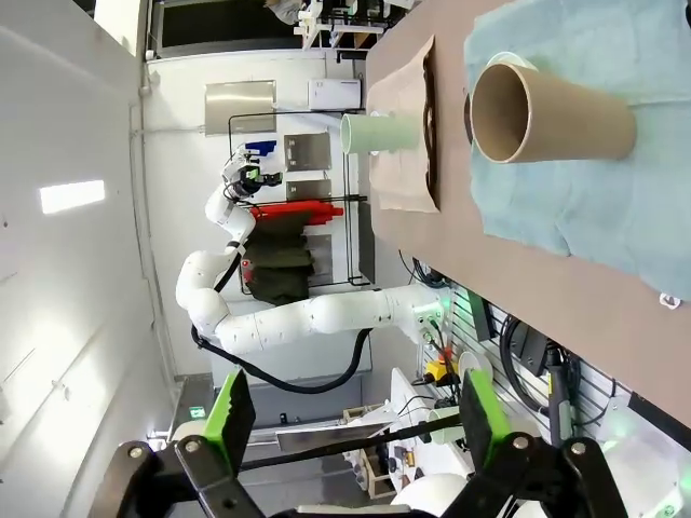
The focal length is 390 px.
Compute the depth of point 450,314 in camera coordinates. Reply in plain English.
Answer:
I'd say 1.06 meters.
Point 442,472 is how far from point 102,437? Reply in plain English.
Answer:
Approximately 2.49 meters.
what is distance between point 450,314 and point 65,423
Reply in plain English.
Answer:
My estimate is 2.31 meters.
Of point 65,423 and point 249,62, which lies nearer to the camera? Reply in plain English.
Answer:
Point 65,423 is in front.
